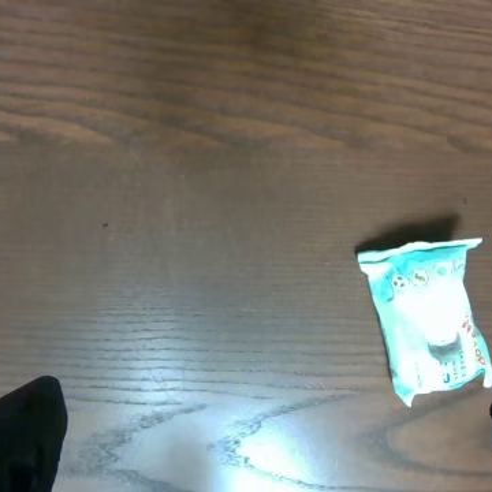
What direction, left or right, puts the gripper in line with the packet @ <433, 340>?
Right, I think.
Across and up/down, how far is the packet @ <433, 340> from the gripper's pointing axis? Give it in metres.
Shift 0.115m right and 0.130m down.
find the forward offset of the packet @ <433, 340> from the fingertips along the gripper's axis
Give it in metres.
Roughly 0.187m ahead of the tips.
